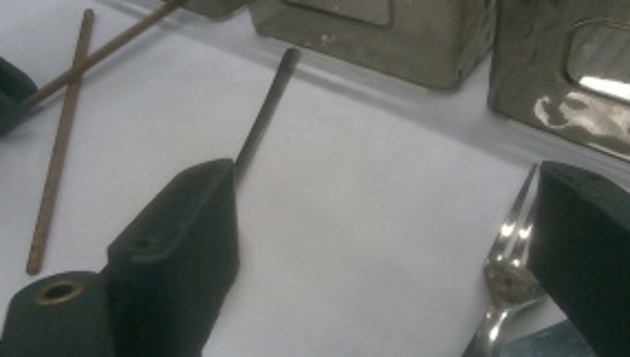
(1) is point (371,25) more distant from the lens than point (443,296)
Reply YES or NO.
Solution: YES.
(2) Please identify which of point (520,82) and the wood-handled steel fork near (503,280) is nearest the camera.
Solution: The wood-handled steel fork near (503,280).
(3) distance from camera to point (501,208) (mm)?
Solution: About 196 millimeters.
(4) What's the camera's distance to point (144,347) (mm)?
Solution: About 70 millimeters.
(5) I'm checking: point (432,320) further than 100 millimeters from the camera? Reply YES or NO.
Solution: YES.
